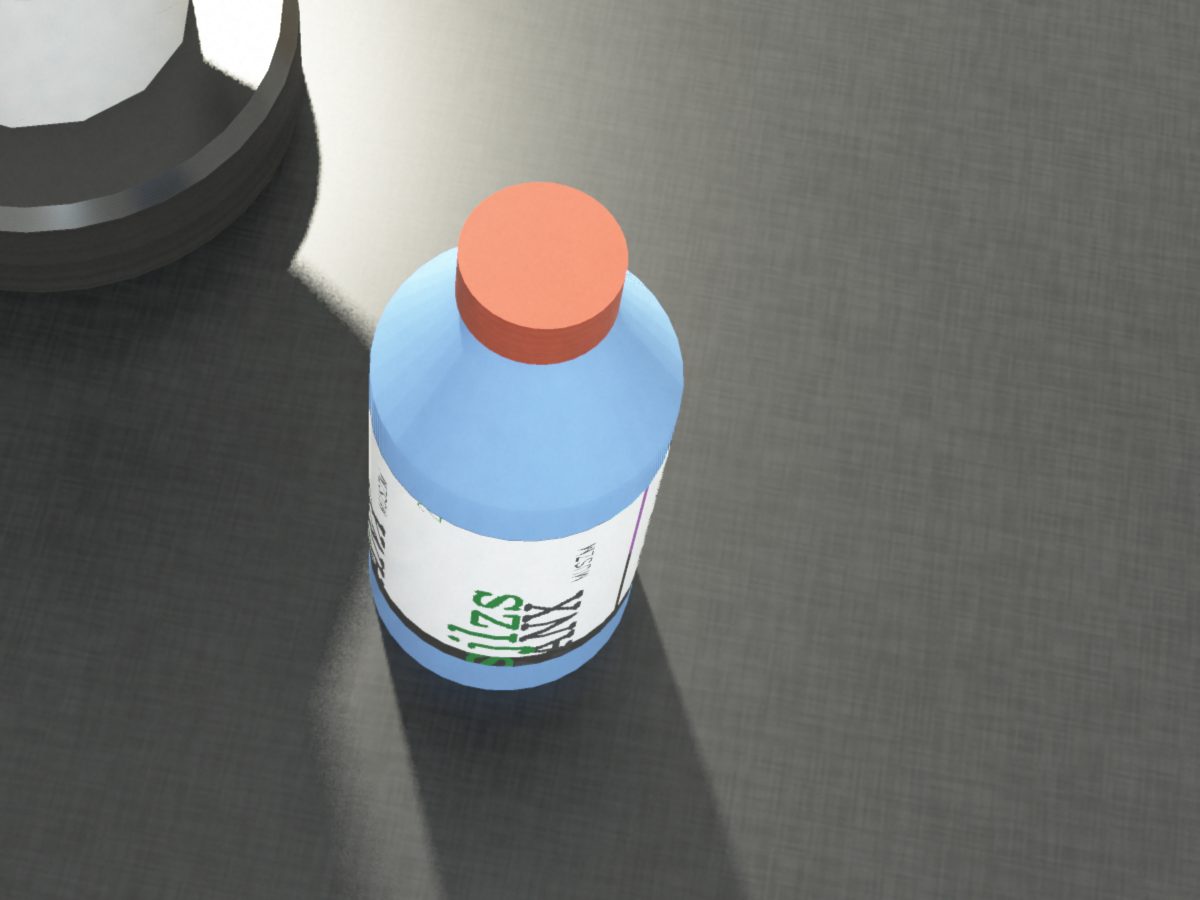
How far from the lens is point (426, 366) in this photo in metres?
0.41

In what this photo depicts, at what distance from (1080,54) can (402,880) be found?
28.5 centimetres

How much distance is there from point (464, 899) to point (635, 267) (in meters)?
0.16

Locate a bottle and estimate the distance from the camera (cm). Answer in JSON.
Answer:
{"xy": [517, 441], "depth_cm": 41.0}

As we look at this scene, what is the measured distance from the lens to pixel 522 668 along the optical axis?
49.3cm

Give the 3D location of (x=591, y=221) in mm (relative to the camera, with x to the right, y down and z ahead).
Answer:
(-2, -40, 398)

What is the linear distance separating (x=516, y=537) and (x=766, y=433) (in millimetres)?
125

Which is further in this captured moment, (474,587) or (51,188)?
(51,188)

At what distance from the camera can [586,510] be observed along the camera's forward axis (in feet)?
1.39

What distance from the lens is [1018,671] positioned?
518mm

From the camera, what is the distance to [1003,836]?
0.50m

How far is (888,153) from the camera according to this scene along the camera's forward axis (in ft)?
1.90

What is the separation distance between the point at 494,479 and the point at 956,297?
187 mm

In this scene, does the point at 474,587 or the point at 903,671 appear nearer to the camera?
the point at 474,587

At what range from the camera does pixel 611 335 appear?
0.41 metres

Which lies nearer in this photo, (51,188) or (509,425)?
(509,425)

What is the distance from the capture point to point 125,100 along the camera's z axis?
1.714ft

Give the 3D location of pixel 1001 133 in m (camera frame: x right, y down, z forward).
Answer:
(0.104, -0.082, 0.584)
